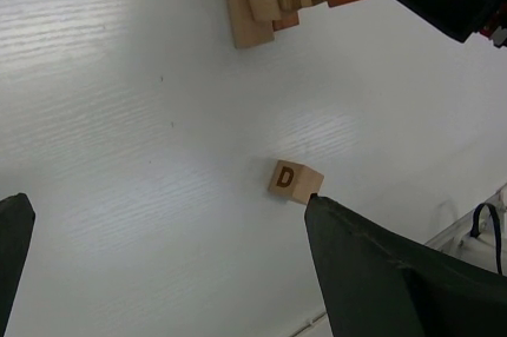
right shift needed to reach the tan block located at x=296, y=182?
yes
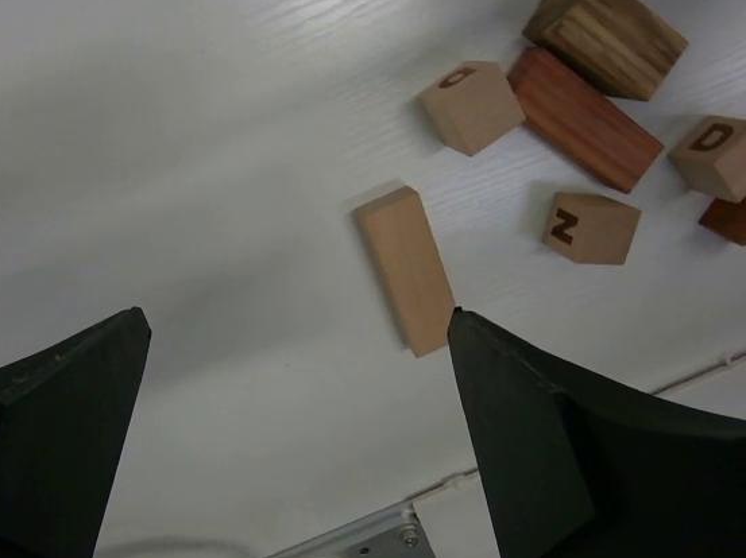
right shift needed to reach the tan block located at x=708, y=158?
yes
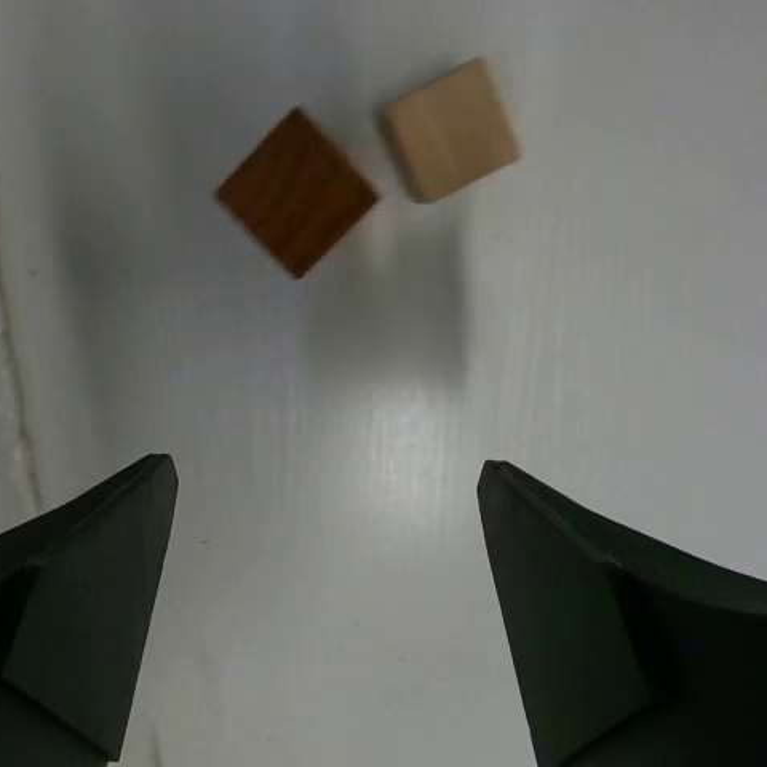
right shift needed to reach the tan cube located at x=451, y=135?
yes
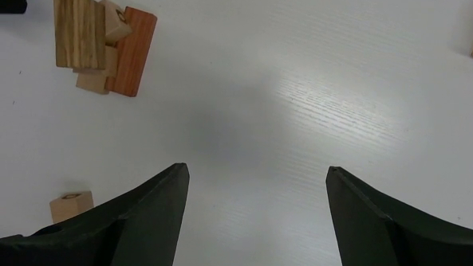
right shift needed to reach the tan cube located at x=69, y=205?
no
